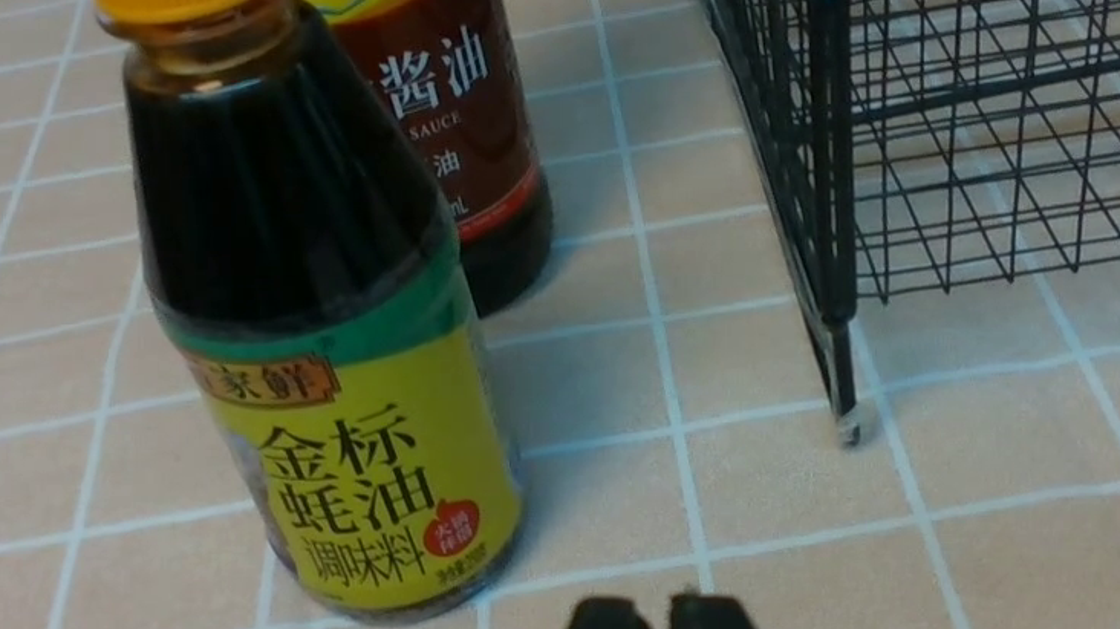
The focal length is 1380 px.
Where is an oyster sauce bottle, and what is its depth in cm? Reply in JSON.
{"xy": [317, 305], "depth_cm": 23.4}
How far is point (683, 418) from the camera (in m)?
0.332
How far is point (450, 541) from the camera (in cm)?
28.4
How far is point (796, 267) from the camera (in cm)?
35.0
